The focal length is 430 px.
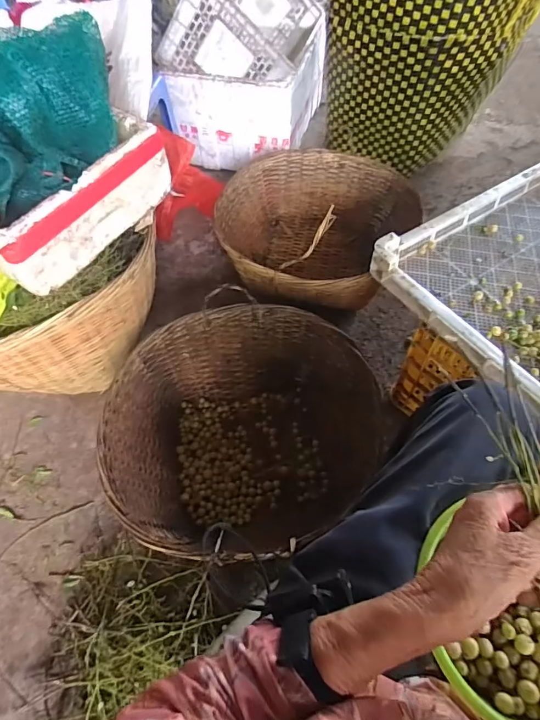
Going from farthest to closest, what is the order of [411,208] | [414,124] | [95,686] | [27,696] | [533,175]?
[414,124]
[411,208]
[533,175]
[27,696]
[95,686]

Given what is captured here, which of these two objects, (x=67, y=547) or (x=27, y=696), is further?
(x=67, y=547)

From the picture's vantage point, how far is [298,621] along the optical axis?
1.037 ft

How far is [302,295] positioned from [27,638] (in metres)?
0.917

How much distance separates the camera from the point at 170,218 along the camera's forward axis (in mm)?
1320

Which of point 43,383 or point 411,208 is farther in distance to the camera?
point 411,208

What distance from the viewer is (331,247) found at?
1376mm

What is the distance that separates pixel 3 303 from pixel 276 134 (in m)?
1.111

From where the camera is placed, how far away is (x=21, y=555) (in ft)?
2.842

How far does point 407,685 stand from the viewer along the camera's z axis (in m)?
0.360

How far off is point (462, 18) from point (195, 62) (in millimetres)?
802

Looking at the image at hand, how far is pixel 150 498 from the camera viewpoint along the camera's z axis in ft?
2.681

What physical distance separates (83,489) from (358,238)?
1.147m

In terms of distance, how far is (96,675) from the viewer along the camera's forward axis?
0.672 meters

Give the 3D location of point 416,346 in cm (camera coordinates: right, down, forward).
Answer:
(29.9, -2.9, 87.2)

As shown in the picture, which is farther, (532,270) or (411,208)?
(411,208)

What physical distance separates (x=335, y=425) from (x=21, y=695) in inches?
29.65

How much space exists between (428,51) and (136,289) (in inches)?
42.78

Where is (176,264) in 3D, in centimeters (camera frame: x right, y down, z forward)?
(-29.0, -29.9, 133.3)

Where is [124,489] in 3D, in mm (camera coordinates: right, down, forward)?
(-259, 230, 760)

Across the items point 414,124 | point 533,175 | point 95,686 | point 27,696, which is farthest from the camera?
point 414,124

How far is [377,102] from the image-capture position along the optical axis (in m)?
1.390

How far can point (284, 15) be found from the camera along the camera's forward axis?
171.9 cm
